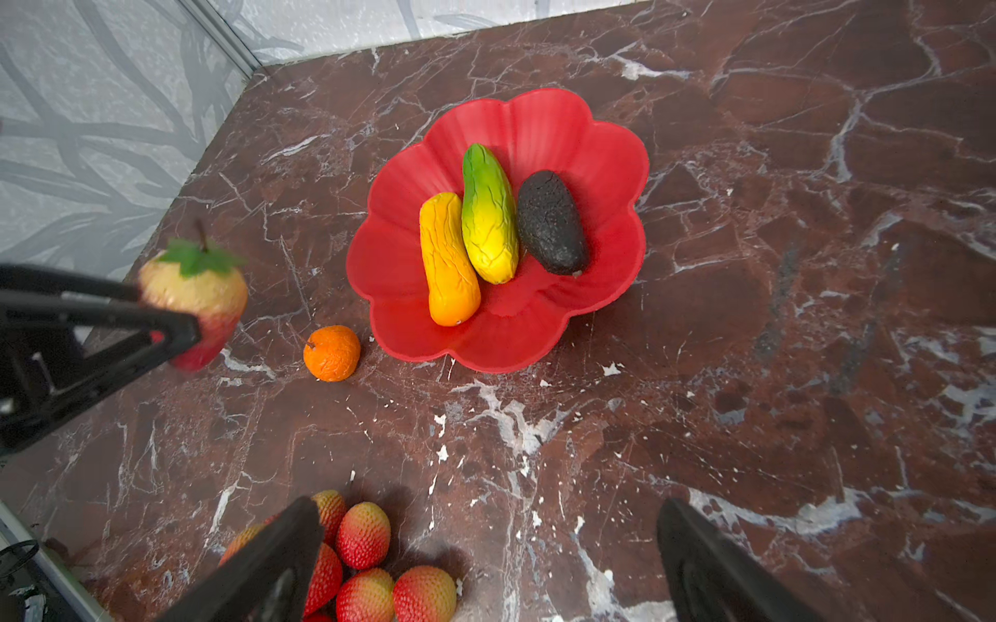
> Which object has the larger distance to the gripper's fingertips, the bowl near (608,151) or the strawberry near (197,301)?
bowl
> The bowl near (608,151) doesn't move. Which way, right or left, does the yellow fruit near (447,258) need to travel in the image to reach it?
right
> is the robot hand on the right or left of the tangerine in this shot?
right
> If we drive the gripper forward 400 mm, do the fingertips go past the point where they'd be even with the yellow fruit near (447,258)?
Yes.
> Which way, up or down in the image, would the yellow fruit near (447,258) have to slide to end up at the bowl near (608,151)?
up
